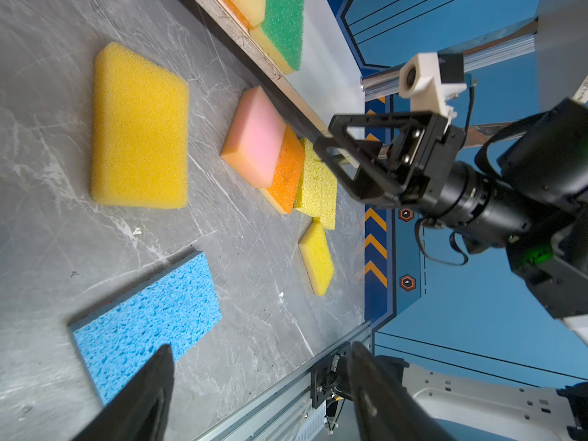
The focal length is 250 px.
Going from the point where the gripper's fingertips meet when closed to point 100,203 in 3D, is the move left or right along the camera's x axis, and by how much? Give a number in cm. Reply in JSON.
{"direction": "left", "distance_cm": 13.1}

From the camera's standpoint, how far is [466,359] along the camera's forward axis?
72.1cm

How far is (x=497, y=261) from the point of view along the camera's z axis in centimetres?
71.6

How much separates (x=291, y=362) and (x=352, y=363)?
1.193 ft

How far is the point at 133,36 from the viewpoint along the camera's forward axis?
19.9 centimetres

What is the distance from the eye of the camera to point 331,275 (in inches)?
20.22

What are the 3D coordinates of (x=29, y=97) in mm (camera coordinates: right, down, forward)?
(-175, -76, 140)

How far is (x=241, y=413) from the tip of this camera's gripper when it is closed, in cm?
28.9

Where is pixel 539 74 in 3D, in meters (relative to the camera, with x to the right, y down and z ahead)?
(0.377, -0.214, 0.438)

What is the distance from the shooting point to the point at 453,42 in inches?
29.08

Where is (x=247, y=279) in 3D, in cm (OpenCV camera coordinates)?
(-6.4, 7.3, 32.5)

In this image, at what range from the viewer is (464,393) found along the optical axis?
41.8 cm

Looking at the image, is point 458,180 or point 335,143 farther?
point 335,143

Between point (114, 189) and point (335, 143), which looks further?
point (335, 143)

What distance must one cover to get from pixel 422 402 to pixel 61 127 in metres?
0.57

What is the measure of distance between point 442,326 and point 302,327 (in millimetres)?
506

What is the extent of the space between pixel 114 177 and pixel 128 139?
0.03 meters

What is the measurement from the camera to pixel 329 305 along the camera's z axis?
1.821 feet

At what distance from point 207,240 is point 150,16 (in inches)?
8.25

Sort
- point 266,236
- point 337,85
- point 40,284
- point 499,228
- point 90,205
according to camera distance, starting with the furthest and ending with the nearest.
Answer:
1. point 337,85
2. point 266,236
3. point 499,228
4. point 90,205
5. point 40,284

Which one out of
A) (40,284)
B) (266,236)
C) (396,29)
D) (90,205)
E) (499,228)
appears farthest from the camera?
(396,29)

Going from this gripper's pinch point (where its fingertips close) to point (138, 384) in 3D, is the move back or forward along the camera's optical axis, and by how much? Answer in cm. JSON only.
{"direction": "back", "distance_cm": 2.6}

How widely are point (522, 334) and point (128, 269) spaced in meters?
0.86

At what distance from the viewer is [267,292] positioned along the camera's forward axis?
0.36 metres

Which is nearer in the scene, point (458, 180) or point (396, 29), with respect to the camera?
point (458, 180)

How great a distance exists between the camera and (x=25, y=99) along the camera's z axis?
138 mm

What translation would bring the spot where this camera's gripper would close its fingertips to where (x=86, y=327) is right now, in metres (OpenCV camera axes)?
(-0.132, 0.021, 0.062)
